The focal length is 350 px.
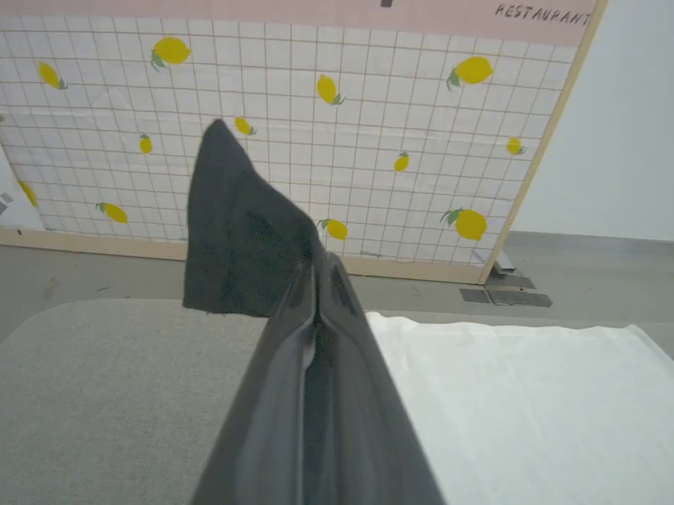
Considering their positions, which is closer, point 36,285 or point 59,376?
point 59,376

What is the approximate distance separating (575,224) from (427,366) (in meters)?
0.97

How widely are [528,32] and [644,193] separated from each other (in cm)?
69.7

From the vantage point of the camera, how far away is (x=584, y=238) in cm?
111.6

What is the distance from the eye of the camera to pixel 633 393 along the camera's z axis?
1.187 ft

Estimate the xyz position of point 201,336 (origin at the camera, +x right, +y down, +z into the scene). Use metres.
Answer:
(-0.146, 0.090, 0.365)

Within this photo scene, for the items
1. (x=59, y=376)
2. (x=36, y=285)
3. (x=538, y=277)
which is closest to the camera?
(x=59, y=376)

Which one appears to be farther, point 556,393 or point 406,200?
point 406,200

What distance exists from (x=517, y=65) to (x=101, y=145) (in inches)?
34.63

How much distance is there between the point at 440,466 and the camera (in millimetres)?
286

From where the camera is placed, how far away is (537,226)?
3.562 ft

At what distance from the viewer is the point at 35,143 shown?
722 millimetres

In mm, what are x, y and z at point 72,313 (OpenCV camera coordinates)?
(-311, 73, 379)

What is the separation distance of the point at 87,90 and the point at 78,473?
72.4 centimetres

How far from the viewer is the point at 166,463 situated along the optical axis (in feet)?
0.87

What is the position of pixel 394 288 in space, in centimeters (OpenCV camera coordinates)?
(15.3, 9.6, 95.6)

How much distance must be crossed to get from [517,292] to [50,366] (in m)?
1.02

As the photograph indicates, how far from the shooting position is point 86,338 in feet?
1.15

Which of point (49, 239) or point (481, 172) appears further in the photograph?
point (49, 239)

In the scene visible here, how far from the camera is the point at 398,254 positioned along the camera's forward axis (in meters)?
0.93

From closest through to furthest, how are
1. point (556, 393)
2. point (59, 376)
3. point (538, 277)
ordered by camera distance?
point (59, 376)
point (556, 393)
point (538, 277)

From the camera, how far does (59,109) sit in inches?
26.60

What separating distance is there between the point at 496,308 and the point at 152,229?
3.016 ft
